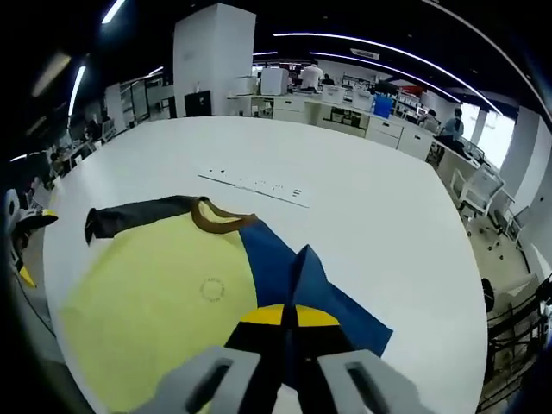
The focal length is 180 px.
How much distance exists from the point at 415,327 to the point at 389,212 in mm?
248

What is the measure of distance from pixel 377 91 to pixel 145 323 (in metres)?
6.424

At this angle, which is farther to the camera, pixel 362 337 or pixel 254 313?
pixel 362 337

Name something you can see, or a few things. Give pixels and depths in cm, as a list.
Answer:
- white strip (254, 185): 38.6 cm
- blue sleeve (302, 276): 14.0 cm

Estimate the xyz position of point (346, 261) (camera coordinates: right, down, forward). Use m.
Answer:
(0.092, 0.062, 0.257)

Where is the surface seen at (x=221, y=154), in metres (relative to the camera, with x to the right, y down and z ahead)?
(-0.194, -0.199, 0.504)

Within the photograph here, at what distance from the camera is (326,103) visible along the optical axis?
1692 millimetres

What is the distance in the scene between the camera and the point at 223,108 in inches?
89.26

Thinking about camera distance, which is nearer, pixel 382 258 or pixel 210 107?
pixel 382 258

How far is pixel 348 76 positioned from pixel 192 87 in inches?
202.20

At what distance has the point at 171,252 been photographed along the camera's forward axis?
0.795 feet

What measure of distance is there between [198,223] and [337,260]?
236mm

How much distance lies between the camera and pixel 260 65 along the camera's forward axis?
4.106 metres

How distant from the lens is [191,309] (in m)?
0.185

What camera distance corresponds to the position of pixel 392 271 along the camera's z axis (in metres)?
0.244

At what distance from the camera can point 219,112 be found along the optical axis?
7.362ft

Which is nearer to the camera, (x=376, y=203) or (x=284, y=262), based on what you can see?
(x=284, y=262)

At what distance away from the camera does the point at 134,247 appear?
236mm
